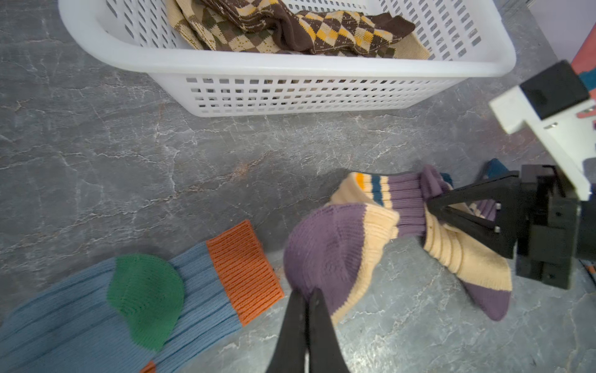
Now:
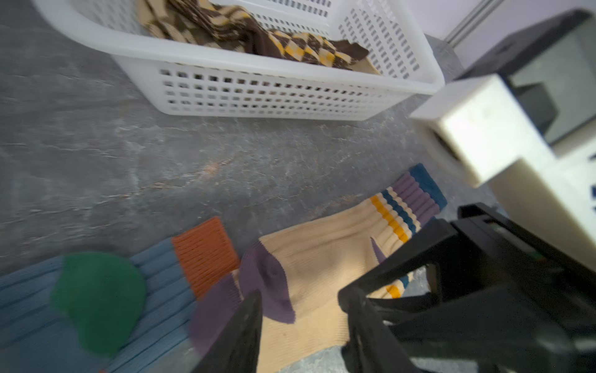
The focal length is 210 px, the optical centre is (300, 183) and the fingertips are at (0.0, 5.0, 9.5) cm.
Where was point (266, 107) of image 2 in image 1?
[296, 103]
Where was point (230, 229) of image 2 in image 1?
[260, 232]
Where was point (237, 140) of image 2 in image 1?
[267, 138]
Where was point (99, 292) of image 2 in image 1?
[145, 292]
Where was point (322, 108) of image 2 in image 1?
[358, 100]
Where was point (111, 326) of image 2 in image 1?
[156, 323]
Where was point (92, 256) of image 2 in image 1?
[138, 259]
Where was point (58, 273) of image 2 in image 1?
[112, 274]
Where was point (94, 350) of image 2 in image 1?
[144, 344]
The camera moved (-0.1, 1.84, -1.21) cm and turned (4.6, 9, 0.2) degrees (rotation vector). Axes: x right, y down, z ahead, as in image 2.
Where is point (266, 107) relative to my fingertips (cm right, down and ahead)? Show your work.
In image 1: (296, 103)
Lens distortion: small
Without the rotation = (296, 103) rotated by (-4.6, -9, -0.2) degrees = (263, 121)
Parallax in y = 121 - 107 = 14 px
Pixels from centre = 121 - 183 = -62 px
Depth = (focal length × move down - pixels from centre × move ahead) / parallax = (210 × 1.84 - (-62) × (-1.21)) / 14 = (386.4 - 75.02) / 14 = 311.38 / 14 = 22.2 cm
Right of the camera ≈ -3.6 cm
Down from the camera ≈ -7.6 cm
From the fingertips = (right, down, depth) - fingertips = (-3.6, -7.6, 22.2) - (0.0, 5.0, 9.5) = (-3.6, -12.6, 12.7) cm
Would closing now pinch that exact spot? no
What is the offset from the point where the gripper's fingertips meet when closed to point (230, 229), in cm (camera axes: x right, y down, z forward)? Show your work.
In image 1: (260, 232)
Lens distortion: small
Without the rotation = (260, 232) rotated by (-4.6, -9, -0.2) degrees = (223, 253)
Parallax in y = 253 - 229 = 24 px
Pixels from centre = 253 - 183 = 70 px
Depth = (focal length × move down - pixels from centre × move ahead) / parallax = (210 × 1.84 - 70 × (-1.21)) / 24 = (386.4 - (-84.7)) / 24 = 471.1 / 24 = 19.6 cm
Right of the camera ≈ -6.6 cm
Down from the camera ≈ 4.0 cm
From the fingertips = (right, down, depth) - fingertips = (-6.6, 4.0, 19.6) - (0.0, 5.0, 9.5) = (-6.6, -1.0, 10.1) cm
Would closing now pinch that exact spot? no
